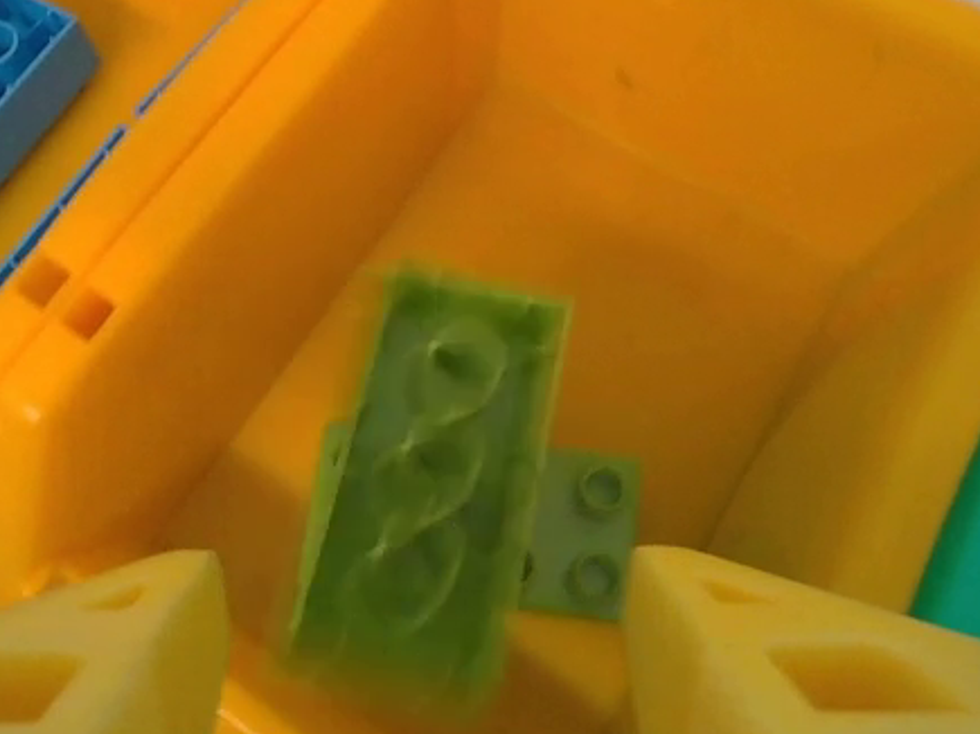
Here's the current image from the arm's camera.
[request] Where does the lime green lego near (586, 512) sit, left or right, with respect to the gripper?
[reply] My answer: right.
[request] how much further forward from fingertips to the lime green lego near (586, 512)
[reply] 6.8 cm forward.
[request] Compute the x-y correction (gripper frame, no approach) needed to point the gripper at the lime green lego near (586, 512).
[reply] Shift 3.4 cm right and 5.0 cm down.
